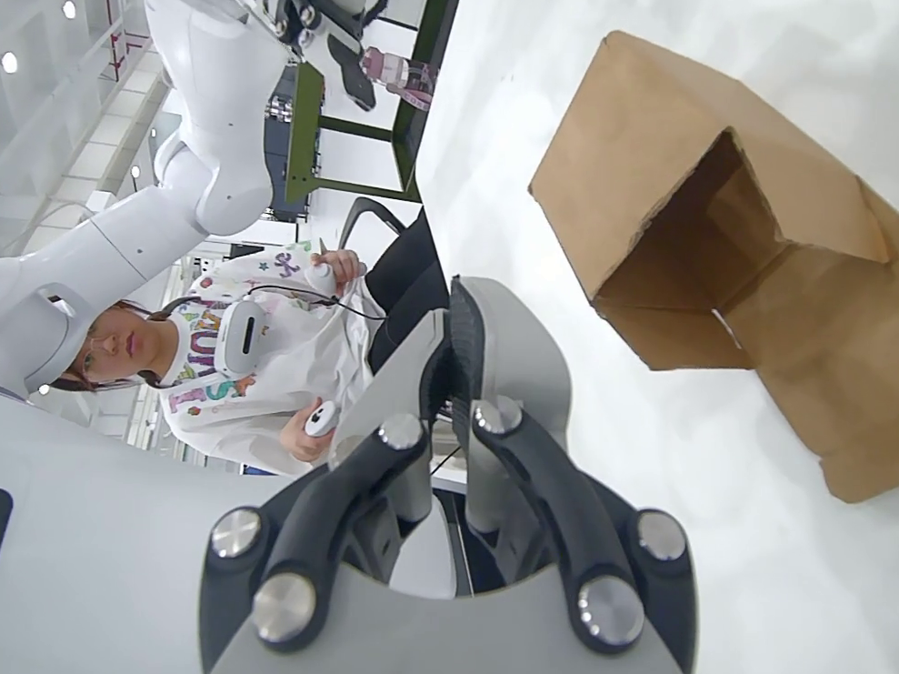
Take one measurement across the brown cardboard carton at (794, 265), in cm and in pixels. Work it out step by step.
Real size ~ 9.1 cm
Endpoints: (711, 366), (862, 183)
Size in the image = sqrt((862 - 711)**2 + (366 - 183)**2) = 237 px
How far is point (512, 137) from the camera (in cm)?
41.9
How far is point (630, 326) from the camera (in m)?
0.183
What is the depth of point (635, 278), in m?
0.204
